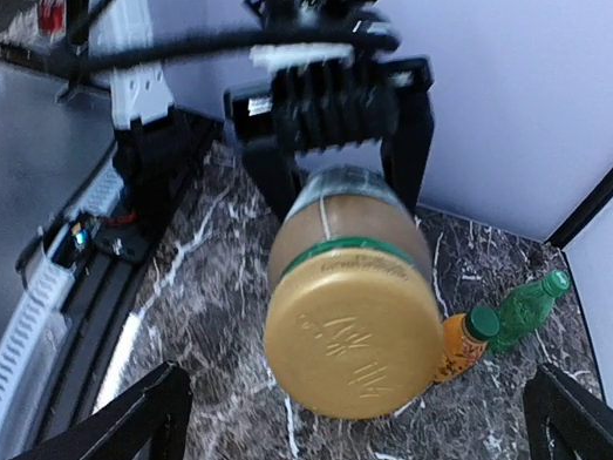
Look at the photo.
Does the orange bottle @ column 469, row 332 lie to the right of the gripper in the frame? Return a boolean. true
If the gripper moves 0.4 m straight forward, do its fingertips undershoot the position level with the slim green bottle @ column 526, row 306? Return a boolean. false
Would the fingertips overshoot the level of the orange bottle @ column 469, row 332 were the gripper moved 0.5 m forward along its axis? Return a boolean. true
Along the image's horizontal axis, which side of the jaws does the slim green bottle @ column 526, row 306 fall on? right
